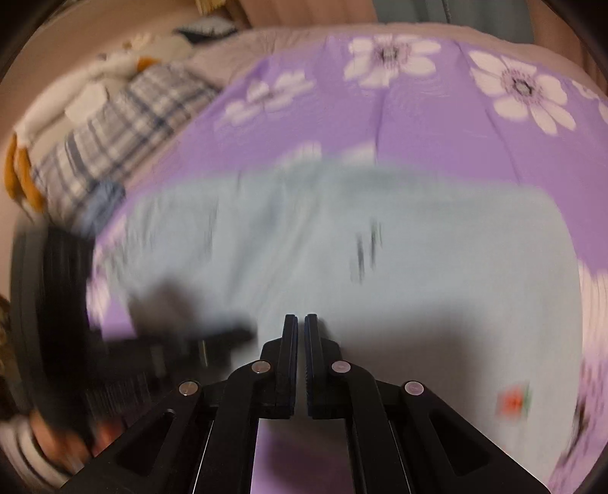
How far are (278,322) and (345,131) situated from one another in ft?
0.801

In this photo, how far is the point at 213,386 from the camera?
6.8 centimetres

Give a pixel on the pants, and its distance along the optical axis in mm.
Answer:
(381, 267), 146 mm

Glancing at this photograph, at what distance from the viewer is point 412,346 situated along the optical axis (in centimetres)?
11.1

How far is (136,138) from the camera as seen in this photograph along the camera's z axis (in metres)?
0.537

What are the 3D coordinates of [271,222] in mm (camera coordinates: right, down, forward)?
(-28, -21, 199)

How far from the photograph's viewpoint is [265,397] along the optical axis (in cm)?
6.6

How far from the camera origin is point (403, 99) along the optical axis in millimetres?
287

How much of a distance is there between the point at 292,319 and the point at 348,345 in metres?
0.036

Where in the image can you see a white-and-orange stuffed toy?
(75, 102)

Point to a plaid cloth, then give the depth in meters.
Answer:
(125,125), 0.515 meters

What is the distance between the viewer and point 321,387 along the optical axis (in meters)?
0.071

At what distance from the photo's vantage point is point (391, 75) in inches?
13.77

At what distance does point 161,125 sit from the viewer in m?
0.581

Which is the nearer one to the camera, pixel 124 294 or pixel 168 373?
pixel 168 373

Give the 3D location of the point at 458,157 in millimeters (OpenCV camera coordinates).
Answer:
(153, -92, 184)

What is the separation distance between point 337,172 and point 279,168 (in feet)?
0.217

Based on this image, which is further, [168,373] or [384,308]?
[384,308]

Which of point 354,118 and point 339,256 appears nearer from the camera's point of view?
point 339,256

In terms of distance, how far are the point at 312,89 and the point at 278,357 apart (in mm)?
531
